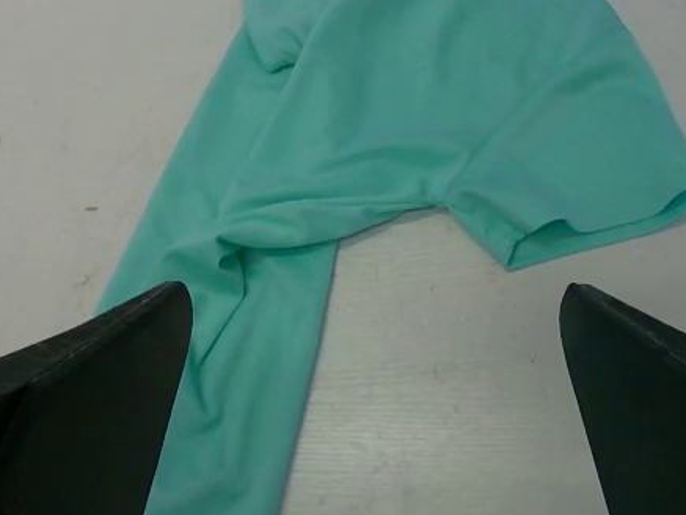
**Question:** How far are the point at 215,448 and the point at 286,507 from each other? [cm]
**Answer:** It comes to 5.3 centimetres.

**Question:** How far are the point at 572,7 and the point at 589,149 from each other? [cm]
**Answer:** It comes to 12.3 centimetres.

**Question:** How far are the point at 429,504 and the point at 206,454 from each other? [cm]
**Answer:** It comes to 13.0 centimetres.

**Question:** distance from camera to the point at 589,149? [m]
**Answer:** 0.381 metres.

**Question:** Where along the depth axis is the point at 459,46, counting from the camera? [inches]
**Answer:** Its depth is about 17.3 inches.

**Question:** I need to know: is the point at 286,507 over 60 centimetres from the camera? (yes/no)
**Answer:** no

